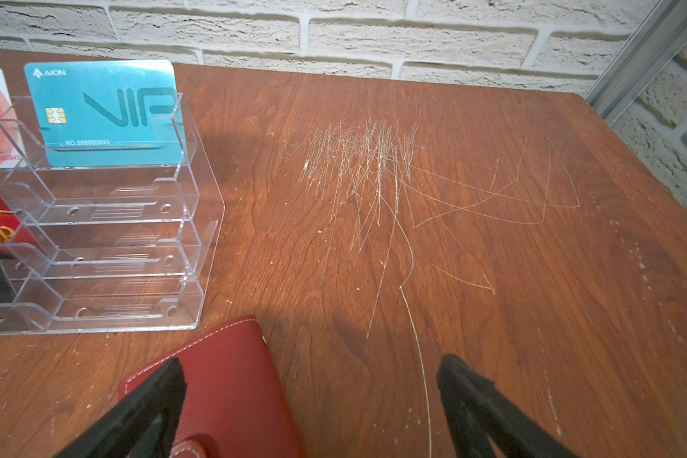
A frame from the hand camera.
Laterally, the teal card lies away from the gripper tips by 122 mm left.
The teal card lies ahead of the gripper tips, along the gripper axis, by 110 mm.
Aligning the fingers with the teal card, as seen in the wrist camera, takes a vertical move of 77 mm up.
